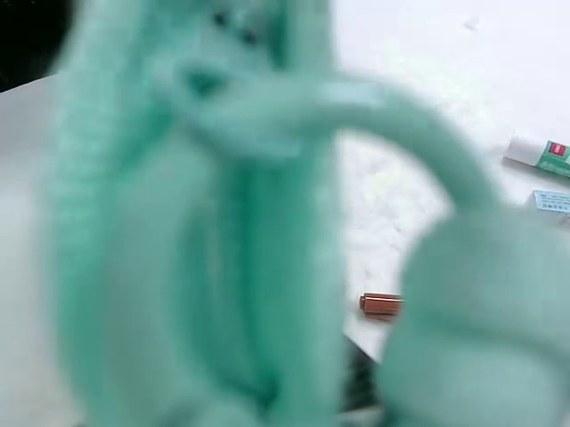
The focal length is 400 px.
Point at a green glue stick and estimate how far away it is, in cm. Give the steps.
Location: (537, 151)
Endpoints: (536, 166), (545, 139)
Size in the image = √((545 − 536)² + (166 − 139)²) = 28 px
Real size ≈ 1.9 cm
Depth = focal length × real size ÷ size in the image = 400 × 1.9 ÷ 28 = 27.1 cm
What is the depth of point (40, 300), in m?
0.259
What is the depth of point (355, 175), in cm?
29.6
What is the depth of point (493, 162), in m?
0.292
